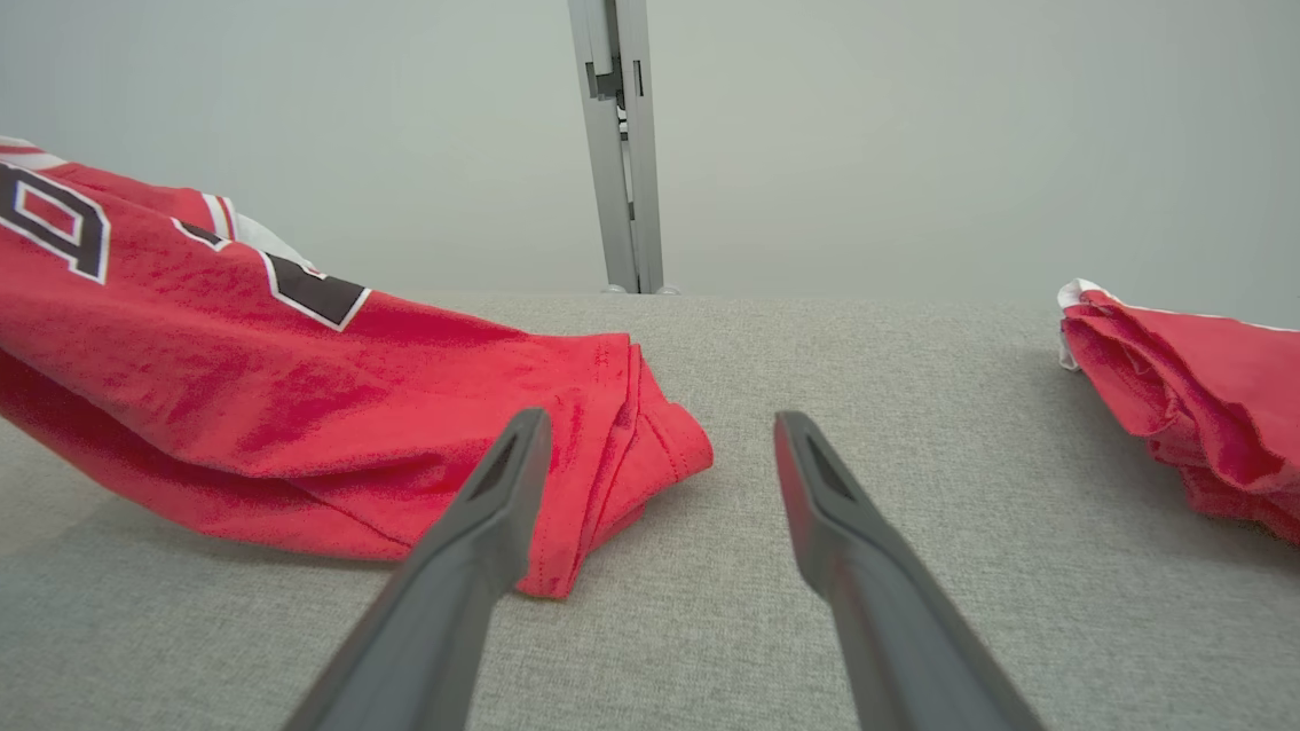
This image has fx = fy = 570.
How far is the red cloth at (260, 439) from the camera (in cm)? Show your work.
Physical span ≈ 11.8 cm
Edges: (228, 537), (317, 272)
Span in pixels = sqrt((317 - 228)^2 + (537 - 272)^2) = 280 px
Distance = focal length * physical span / span in pixels = 570 * 11.8 / 280 = 24.0 cm
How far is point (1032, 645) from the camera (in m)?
0.175
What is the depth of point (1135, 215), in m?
0.576
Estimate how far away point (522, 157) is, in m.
0.685
